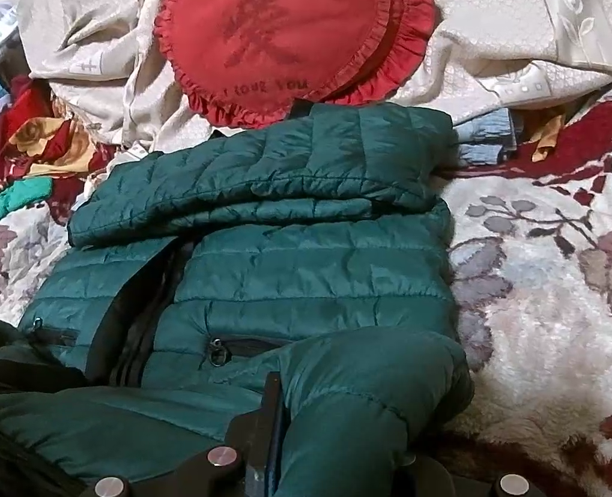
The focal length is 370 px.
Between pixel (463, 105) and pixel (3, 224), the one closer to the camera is pixel (463, 105).
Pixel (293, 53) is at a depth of 48.6cm.
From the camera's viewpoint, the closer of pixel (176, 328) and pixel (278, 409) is pixel (278, 409).
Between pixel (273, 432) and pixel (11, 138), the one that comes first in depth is pixel (273, 432).
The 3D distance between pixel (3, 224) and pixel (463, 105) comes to 90.4cm.
